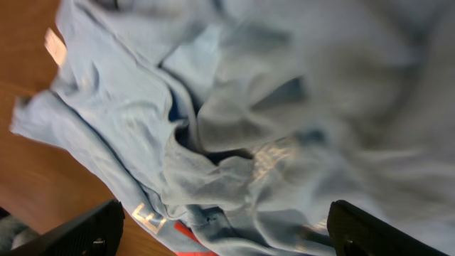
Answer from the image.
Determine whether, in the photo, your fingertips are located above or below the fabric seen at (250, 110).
below
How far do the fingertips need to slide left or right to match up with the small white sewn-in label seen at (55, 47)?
left 6.2in
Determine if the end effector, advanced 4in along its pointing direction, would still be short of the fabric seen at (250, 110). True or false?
false
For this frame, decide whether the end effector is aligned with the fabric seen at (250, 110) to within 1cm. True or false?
false
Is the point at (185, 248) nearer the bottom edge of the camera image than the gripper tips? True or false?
true
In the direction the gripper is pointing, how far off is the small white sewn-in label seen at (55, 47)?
approx. 5.9in
